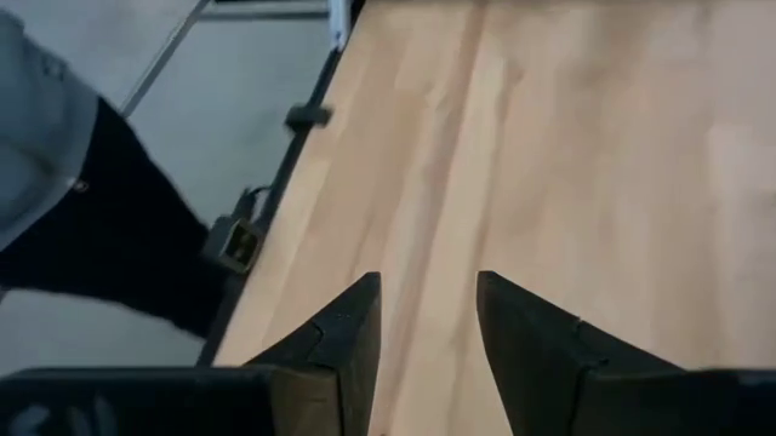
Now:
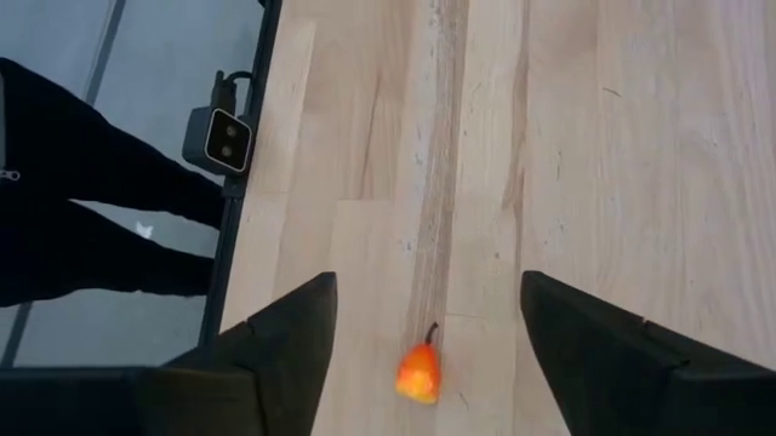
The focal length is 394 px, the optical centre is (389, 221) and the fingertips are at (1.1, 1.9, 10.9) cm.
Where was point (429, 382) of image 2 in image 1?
out of view
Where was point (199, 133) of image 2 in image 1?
[220, 239]
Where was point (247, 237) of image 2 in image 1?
[240, 323]
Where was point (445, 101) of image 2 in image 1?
[419, 248]
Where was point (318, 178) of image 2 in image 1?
[307, 290]
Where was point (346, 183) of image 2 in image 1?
[329, 298]
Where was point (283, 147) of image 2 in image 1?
[283, 256]
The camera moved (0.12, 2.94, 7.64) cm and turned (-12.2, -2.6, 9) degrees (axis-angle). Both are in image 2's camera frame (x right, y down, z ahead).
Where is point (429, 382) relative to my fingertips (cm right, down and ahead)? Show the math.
In image 1: out of view, so can't triangulate
Estimated depth ~ 23.5 cm
Right of the camera = (x - centre x) * depth / focal length = (429 - 389) * 23.5 / 394 = 2.4 cm
Down from the camera = (y - centre y) * depth / focal length = (382 - 221) * 23.5 / 394 = 9.6 cm
From the fingertips = (right, down, depth) - fingertips = (2.4, 9.6, 23.5) - (1.1, 1.9, 10.9) = (1.3, 7.7, 12.6) cm
Would the fingertips close on that exact spot? no
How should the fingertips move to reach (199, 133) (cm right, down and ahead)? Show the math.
In image 1: (220, 239)
Lens distortion: small
Corrected for the turn = (220, 239) rotated by (12.2, 2.6, -9) degrees = (238, 180)
Disparity in y = 180 - 133 = 47 px
Pixels from centre = 180 - 221 = -41 px
Depth = (focal length * move down - pixels from centre * move ahead) / disparity = (394 * 2.94 - (-41) * 7.64) / 47 = (1158.36 - (-313.24)) / 47 = 1471.6 / 47 = 31.3 cm
Right of the camera = (x - centre x) * depth / focal length = (199 - 389) * 31.3 / 394 = -15.1 cm
Down from the camera = (y - centre y) * depth / focal length = (133 - 221) * 31.3 / 394 = -7.0 cm
From the fingertips = (right, down, depth) - fingertips = (-15.1, -7.0, 31.3) - (1.1, 1.9, 10.9) = (-16.2, -8.9, 20.4) cm
Would the fingertips close on that exact spot? no
